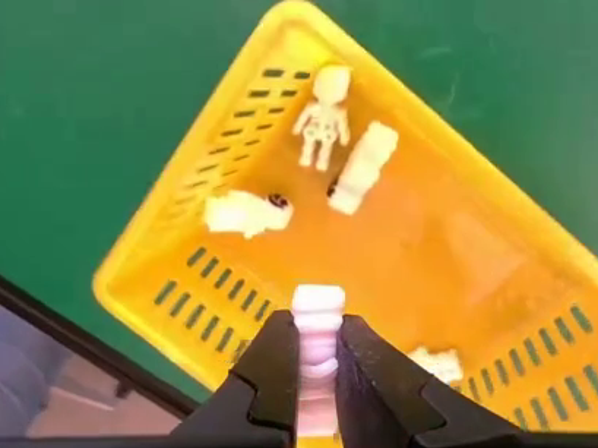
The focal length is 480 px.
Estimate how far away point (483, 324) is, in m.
0.190
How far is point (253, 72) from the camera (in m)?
0.118
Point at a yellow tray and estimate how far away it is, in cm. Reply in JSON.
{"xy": [467, 275], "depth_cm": 18.3}
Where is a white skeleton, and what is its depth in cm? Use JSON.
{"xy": [320, 125], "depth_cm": 16.0}
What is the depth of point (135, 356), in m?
0.247
